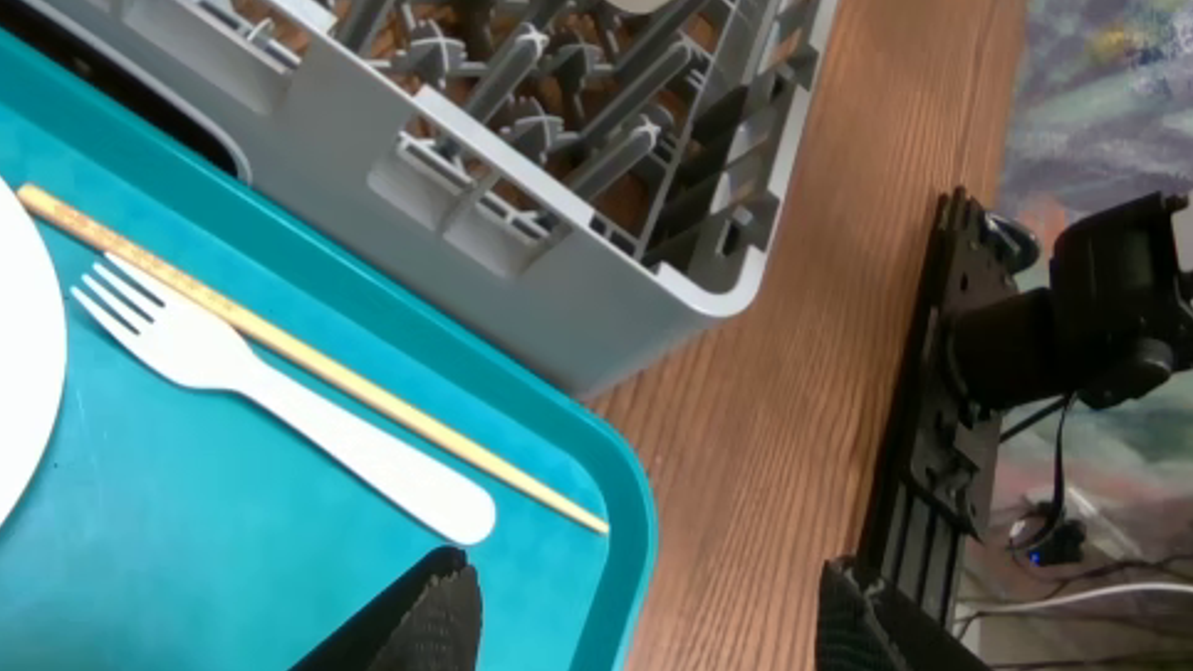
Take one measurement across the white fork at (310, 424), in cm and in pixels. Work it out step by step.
Real size ≈ 16.2 cm
Edges: (81, 277), (485, 536)
Apparent size = √((485 - 81)² + (536 - 277)²) = 480 px
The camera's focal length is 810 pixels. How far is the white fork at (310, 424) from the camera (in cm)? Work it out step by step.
Depth = focal length · real size / apparent size = 810 · 16.2 / 480 = 27.3 cm
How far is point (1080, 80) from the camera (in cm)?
90.5
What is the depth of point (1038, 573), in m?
1.572
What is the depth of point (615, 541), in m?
0.342
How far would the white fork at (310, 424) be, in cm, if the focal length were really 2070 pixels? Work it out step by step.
Depth = focal length · real size / apparent size = 2070 · 16.2 / 480 = 69.9 cm
